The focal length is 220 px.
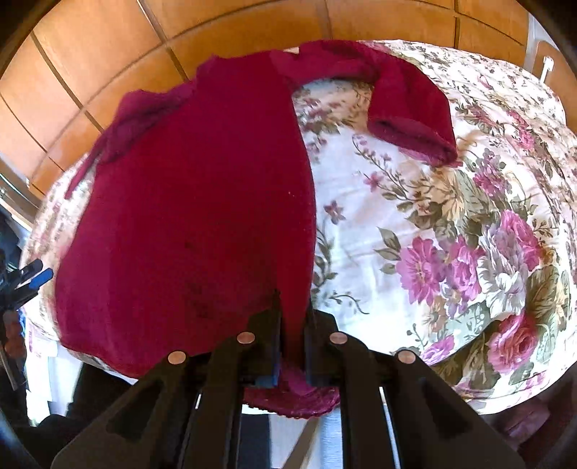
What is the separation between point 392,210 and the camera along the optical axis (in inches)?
5.87

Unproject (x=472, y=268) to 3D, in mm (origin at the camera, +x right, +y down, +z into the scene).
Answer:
(132, 19, 118)

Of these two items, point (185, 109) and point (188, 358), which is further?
point (185, 109)

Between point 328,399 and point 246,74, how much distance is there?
1.312ft

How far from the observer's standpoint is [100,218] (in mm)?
190

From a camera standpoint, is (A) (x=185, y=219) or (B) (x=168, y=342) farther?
(A) (x=185, y=219)

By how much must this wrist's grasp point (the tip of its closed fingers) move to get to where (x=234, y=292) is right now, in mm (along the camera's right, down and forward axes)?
(-37, -3, 11)

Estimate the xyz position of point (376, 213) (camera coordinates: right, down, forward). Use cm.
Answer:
(6.4, -2.1, 15.1)

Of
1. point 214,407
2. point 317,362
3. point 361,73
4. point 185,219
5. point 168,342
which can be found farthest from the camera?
point 361,73

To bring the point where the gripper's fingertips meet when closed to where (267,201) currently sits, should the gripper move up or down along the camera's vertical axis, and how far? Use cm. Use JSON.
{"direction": "up", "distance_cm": 6.7}

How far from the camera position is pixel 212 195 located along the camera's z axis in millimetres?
175

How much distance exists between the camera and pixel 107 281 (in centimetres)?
15.5

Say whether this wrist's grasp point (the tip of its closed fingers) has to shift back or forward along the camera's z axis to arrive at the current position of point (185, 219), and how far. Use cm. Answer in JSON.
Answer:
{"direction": "forward", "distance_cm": 4.0}

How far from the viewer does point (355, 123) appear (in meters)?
0.200

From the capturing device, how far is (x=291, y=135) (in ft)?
0.627

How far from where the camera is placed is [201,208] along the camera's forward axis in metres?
0.171

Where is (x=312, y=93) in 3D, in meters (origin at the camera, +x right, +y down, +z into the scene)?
(0.033, -0.198, 0.247)

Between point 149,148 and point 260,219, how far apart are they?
0.197 meters

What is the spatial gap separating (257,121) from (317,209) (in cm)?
12.4

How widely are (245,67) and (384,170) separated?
29.8 centimetres

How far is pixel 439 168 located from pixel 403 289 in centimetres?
11.6

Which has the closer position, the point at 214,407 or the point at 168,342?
the point at 214,407

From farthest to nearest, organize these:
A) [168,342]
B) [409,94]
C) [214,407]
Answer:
1. [409,94]
2. [168,342]
3. [214,407]

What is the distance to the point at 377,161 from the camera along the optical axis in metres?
0.172

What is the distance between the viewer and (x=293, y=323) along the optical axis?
3.87 inches

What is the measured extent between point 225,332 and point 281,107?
224 millimetres

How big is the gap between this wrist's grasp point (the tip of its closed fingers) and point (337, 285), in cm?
3.3
